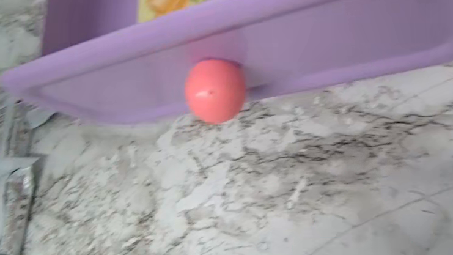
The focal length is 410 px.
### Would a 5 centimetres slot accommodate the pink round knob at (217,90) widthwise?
yes

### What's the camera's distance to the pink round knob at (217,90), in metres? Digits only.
0.153

